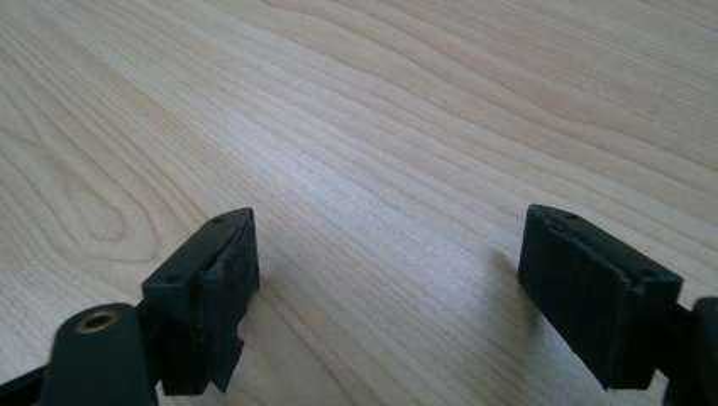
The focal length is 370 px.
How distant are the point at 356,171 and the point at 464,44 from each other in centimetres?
7.9

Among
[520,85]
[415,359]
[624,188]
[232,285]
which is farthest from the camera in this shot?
[520,85]

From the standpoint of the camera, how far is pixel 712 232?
0.109 meters

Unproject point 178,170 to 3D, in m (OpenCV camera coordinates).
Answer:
(-0.060, -0.011, 0.122)

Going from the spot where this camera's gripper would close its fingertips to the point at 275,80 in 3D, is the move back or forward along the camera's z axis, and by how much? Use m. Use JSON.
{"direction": "forward", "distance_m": 0.030}

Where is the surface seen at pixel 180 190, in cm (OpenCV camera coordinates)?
(-5.7, -0.4, 11.8)

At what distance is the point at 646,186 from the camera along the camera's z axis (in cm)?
11.8

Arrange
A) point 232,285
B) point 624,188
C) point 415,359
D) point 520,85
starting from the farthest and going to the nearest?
point 520,85 → point 624,188 → point 415,359 → point 232,285

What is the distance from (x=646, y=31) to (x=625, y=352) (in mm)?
160

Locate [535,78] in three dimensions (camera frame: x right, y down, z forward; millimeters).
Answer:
(69, -48, 143)

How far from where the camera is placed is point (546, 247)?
7.9 cm

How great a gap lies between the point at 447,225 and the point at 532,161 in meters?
0.040

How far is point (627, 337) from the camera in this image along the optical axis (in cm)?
6.0

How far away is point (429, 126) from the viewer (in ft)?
0.429

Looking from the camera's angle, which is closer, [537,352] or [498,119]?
[537,352]

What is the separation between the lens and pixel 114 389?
1.78 inches

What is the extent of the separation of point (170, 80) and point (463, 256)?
0.127m

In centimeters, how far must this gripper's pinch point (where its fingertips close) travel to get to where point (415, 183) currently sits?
1.7

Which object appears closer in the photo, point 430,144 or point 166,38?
point 430,144

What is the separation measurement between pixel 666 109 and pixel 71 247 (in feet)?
0.675

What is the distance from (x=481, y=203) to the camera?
0.377ft

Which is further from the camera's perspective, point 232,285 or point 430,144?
point 430,144

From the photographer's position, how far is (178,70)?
0.479 ft

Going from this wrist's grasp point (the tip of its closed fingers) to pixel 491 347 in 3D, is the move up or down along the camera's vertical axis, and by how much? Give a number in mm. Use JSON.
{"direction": "down", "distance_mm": 31}

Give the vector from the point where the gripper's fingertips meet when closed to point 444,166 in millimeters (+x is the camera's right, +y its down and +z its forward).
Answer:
(20, -18, 10)

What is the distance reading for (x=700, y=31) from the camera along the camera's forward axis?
0.157 m

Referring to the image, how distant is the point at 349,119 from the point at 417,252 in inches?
2.17
